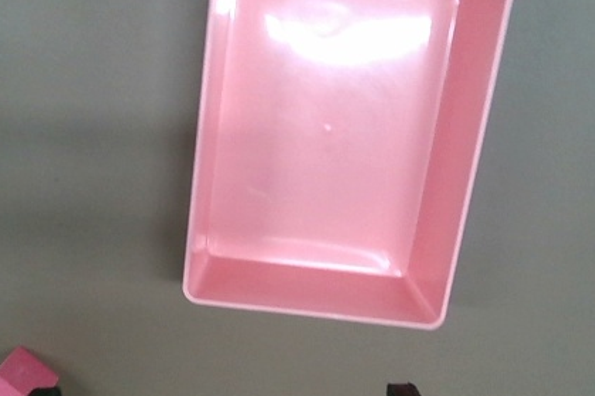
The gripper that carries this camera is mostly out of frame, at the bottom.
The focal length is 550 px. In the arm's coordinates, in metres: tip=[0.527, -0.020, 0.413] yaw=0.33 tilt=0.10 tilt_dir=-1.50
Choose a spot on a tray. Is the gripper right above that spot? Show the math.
Tray: pixel (475, 128)
Where the gripper would land: (258, 163)
Error right in the image ≈ 0.190 m
Error up in the image ≈ 0.044 m
Image right, in the arm's axes = (cos(yaw), sin(yaw)) = (cos(0.33), sin(0.33)) = (0.946, 0.324)
Image up, in the arm's axes = (-sin(yaw), cos(yaw)) = (-0.324, 0.946)
Move = error right × image right + error up × image up = 0.190 × (0.946, 0.324) + 0.044 × (-0.324, 0.946) = (0.165, 0.103) m
Target = tip + move = (0.527, -0.020) + (0.165, 0.103) = (0.692, 0.083) m
Length of the move = √(0.165² + 0.103²) = 0.195 m
Lined up (within 0.02 m)? 0.195 ≥ 0.02, so no
